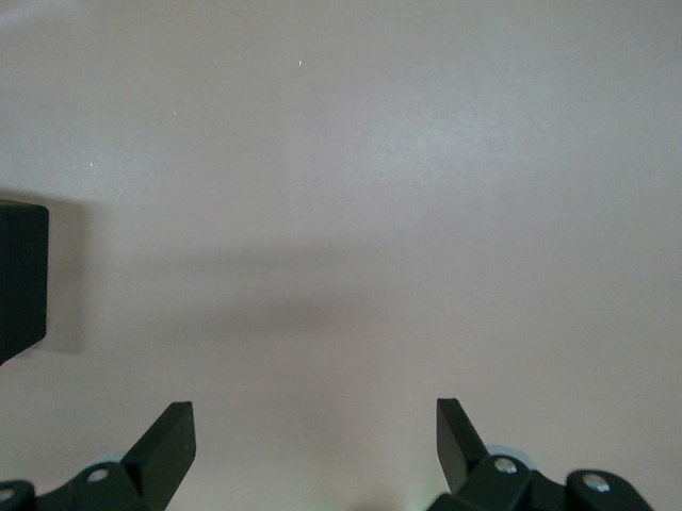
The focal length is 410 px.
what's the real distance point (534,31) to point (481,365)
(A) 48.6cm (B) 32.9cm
(A) 48.6cm
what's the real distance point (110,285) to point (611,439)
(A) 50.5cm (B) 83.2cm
(B) 83.2cm
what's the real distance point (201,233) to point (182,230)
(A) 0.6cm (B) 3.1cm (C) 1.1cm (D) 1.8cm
(B) 3.1cm
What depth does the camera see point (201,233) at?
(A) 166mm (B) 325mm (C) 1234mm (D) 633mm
(D) 633mm
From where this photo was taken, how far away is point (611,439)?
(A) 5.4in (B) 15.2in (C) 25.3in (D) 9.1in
(C) 25.3in
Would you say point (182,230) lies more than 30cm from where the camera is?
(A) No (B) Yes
(B) Yes
